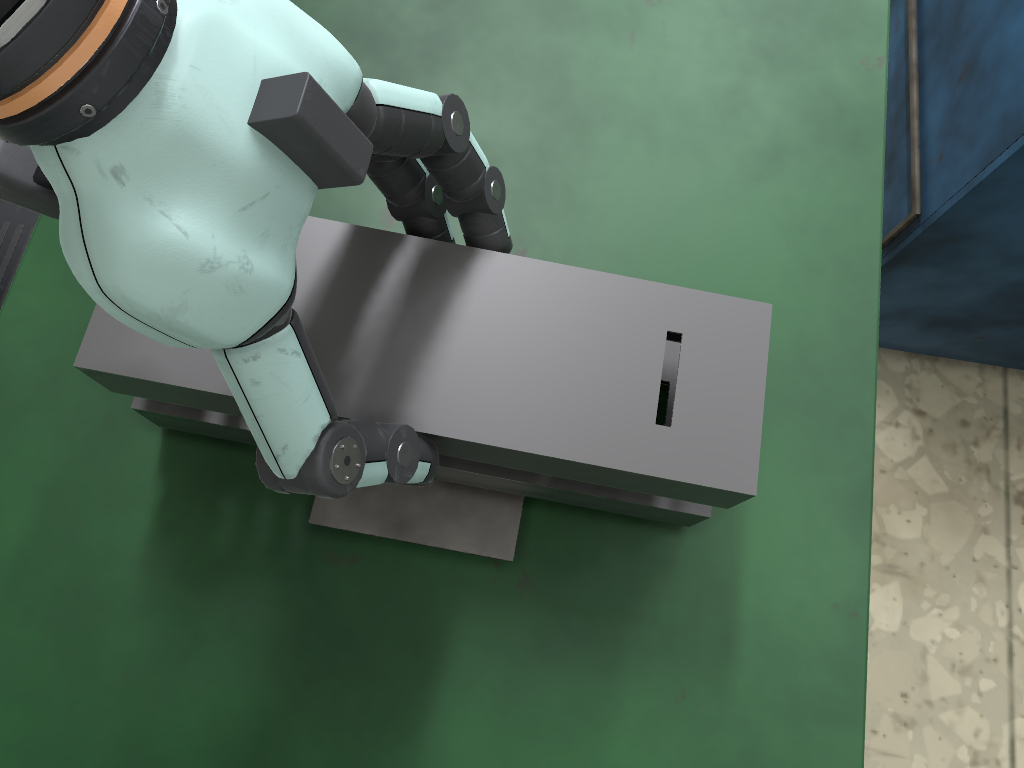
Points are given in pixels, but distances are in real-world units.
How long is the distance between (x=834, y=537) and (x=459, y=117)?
30.1cm

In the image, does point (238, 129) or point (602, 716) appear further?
point (602, 716)

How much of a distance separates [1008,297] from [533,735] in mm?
1232

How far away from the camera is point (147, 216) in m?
0.196

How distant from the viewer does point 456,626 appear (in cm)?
40.4

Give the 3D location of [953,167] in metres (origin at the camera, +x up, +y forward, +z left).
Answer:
(0.298, 1.074, -0.607)

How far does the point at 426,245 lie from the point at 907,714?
1359mm

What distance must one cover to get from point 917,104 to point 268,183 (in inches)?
49.22

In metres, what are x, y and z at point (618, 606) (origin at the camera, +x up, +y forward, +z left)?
(-0.118, 0.413, -0.056)

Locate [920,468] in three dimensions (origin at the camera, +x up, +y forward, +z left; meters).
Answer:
(-0.158, 1.462, -0.765)

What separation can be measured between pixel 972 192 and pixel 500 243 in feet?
3.038

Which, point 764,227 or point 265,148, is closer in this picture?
point 265,148

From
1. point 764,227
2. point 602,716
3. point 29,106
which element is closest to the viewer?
point 29,106

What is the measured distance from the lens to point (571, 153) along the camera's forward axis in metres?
0.495

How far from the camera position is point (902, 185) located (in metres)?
1.213

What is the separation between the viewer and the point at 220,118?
0.648 ft

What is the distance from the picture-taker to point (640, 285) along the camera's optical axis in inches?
13.94

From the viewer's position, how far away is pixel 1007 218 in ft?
3.511

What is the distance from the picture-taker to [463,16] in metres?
0.521

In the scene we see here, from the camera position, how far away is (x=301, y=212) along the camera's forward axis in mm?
225

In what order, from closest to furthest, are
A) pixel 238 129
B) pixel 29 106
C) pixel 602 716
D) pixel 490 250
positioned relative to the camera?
1. pixel 29 106
2. pixel 238 129
3. pixel 490 250
4. pixel 602 716

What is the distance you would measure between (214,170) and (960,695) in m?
1.541

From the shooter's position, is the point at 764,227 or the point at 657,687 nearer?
the point at 657,687
